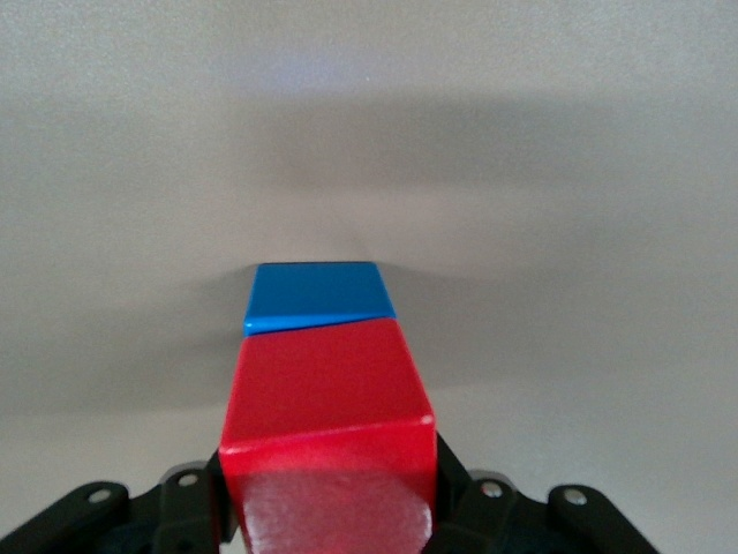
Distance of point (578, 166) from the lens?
Around 18.4cm
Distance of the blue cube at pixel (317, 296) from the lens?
Around 16.7cm
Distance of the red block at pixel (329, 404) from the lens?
Around 11.9cm
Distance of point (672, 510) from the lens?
Around 28.8cm
